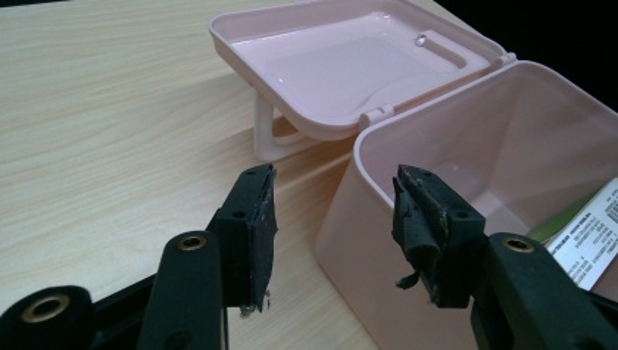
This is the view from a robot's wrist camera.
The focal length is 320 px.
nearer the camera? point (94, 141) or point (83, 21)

point (94, 141)

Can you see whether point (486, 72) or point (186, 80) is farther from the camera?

point (186, 80)

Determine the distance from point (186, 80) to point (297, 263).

23.8 cm

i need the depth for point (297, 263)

25.5 cm

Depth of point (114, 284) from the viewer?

22.0 cm

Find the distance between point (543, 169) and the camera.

28.5 cm

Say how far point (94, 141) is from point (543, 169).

40.5 cm

